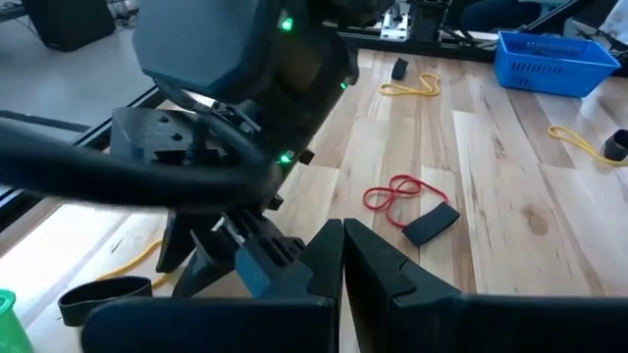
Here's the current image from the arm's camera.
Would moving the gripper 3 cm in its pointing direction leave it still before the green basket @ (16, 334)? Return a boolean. true
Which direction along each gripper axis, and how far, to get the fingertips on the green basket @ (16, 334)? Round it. 7 in to the left, 4 in down, 2 in forward
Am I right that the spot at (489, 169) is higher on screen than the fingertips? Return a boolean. true
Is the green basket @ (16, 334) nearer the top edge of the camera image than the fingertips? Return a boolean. false
